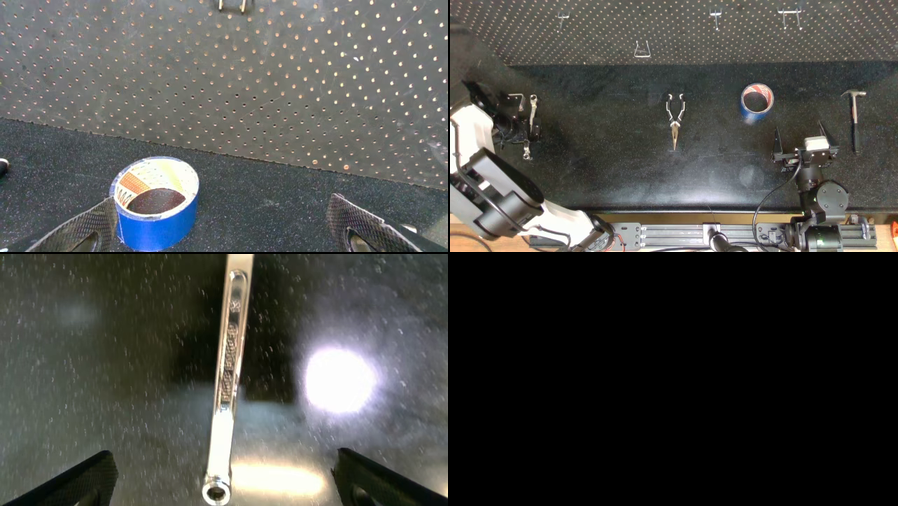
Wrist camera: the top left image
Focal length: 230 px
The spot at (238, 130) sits 14 inches from the camera.
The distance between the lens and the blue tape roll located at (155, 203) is 11 inches.
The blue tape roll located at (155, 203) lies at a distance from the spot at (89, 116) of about 8 inches.
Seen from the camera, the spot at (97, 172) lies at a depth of 12 inches.
